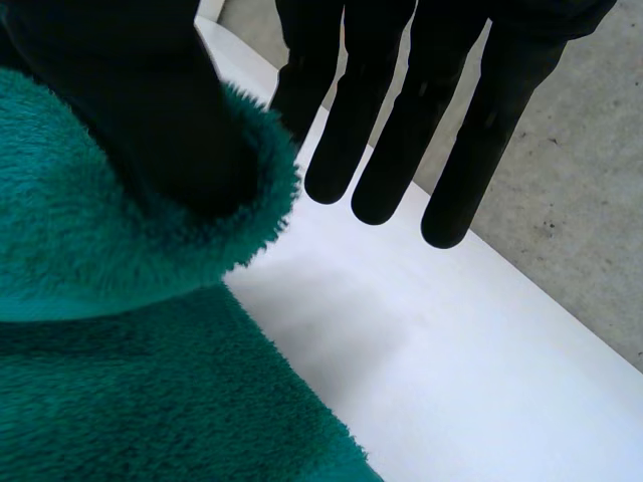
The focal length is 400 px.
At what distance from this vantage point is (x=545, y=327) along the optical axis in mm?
451

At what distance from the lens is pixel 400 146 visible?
149mm

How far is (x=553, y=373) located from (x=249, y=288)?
0.302 metres

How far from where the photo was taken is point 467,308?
1.250 ft

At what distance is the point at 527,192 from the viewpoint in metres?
0.567

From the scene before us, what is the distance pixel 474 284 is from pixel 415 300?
13.6cm

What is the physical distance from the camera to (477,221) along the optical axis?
24.15 inches

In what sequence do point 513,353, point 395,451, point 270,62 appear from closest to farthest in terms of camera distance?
point 395,451, point 513,353, point 270,62

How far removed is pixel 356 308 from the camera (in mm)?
285

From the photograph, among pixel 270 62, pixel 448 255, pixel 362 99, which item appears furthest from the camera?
pixel 270 62

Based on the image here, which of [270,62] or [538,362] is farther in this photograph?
[270,62]

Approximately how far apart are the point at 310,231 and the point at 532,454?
0.728 feet

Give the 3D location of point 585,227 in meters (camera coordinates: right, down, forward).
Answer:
(0.362, -0.014, 0.532)

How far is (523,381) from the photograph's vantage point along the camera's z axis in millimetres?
322

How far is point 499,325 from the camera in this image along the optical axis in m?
0.388

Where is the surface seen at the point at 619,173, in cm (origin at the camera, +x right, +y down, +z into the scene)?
(38.7, -8.3, 50.3)

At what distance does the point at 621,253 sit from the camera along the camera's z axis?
513mm

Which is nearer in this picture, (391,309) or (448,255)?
(391,309)

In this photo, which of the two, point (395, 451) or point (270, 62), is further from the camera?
point (270, 62)

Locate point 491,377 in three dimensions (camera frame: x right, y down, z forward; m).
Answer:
(0.133, 0.107, 0.301)

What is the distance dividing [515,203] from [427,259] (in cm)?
23.9

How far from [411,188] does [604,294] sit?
0.984 ft

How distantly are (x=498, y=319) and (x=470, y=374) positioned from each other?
0.131m
